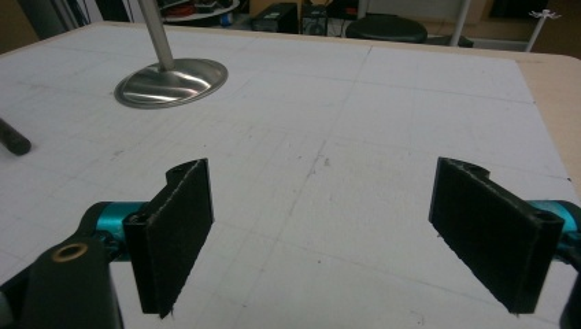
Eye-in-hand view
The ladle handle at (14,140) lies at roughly 281 millimetres from the camera.
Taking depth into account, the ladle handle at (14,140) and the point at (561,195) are 470 millimetres apart.
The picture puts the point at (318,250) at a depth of 196 millimetres.
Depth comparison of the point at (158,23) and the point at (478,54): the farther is the point at (478,54).
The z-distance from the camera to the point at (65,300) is 44 millimetres.
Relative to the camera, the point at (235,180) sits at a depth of 249 millimetres.
